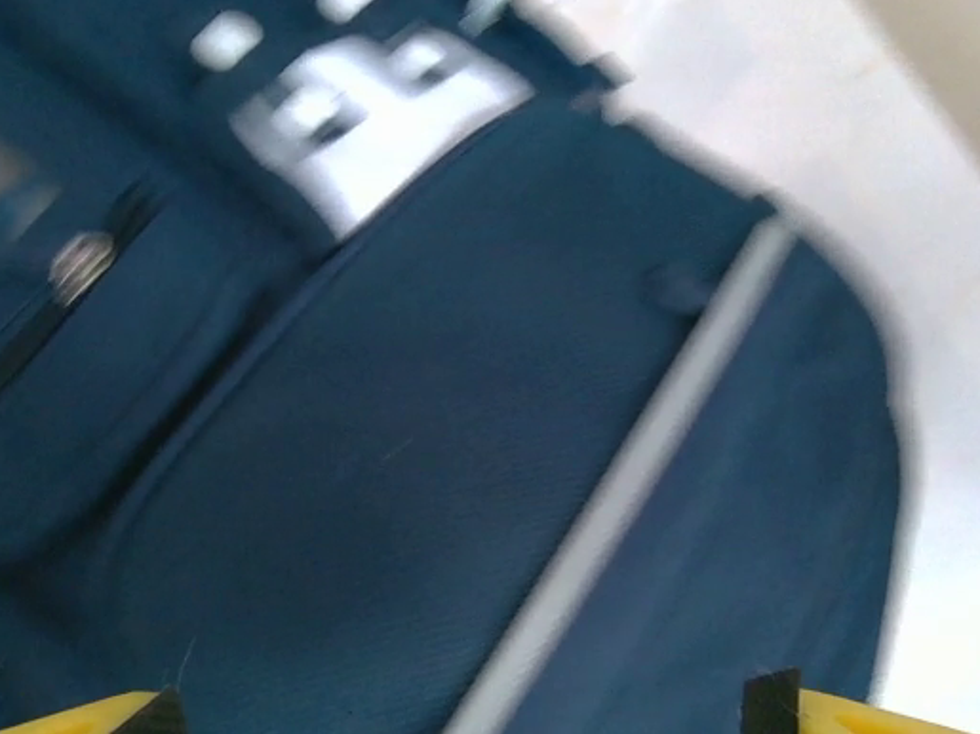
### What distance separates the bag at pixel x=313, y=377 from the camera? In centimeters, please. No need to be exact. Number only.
20

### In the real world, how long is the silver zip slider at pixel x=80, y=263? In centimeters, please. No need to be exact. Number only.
2

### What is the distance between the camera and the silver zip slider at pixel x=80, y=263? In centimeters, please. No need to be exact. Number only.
21

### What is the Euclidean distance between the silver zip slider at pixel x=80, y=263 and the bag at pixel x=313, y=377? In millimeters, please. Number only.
74

